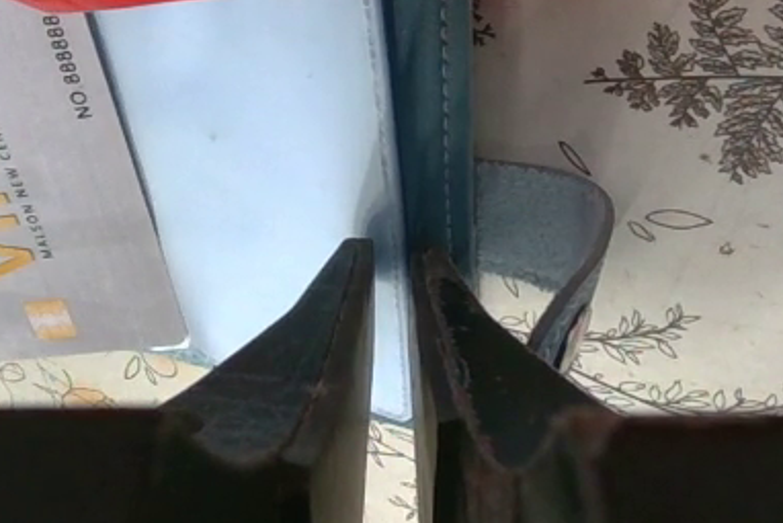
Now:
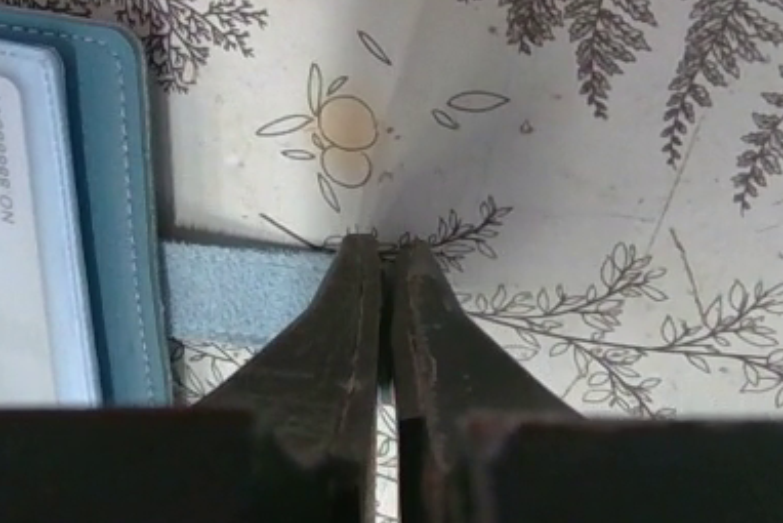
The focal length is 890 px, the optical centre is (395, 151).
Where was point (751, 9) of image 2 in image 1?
out of view
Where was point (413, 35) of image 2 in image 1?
[617, 152]
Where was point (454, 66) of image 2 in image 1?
[657, 185]
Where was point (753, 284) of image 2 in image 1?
out of view
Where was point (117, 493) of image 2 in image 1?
on the gripper
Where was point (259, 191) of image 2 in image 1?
hidden
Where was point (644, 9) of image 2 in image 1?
out of view
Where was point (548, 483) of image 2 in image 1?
on the gripper
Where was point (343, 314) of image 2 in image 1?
on the gripper
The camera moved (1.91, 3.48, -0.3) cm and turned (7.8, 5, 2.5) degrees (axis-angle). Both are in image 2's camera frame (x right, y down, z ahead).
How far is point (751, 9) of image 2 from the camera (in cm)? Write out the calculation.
Same point in image 1: out of view, so can't triangulate
Depth ~ 12.2 cm
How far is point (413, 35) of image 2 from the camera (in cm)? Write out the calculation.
Same point in image 1: (617, 152)
Lens distortion: small
With the camera's turn undone = (617, 152) rotated by (-7.8, -5, -2.5) degrees = (540, 265)
Shift in y = 265 - 35 = 230 px
Pixels from centre = 265 - 151 = 114 px
Depth = (focal length * move down - pixels from centre * move ahead) / shift = (890 * 3.48 - 114 * (-0.3)) / 230 = (3097.2 - (-34.2)) / 230 = 3131.4 / 230 = 13.6 cm
